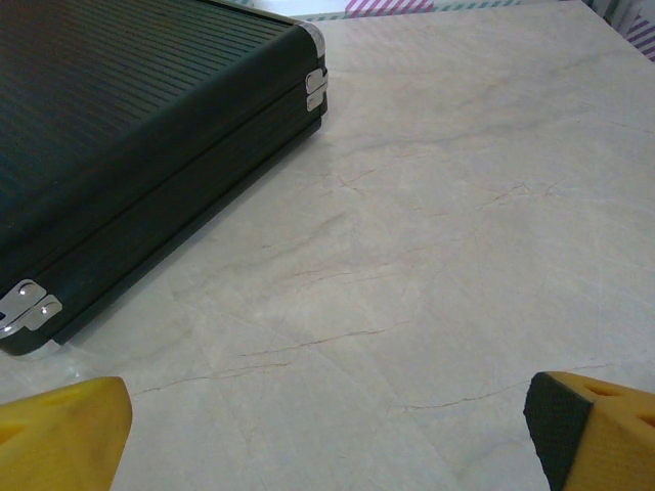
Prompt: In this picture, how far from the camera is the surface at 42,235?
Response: 13.9 cm

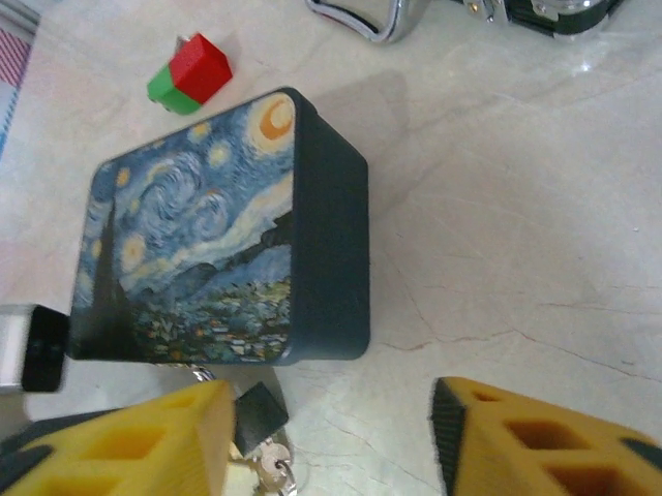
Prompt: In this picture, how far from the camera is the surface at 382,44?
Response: 26.4 cm

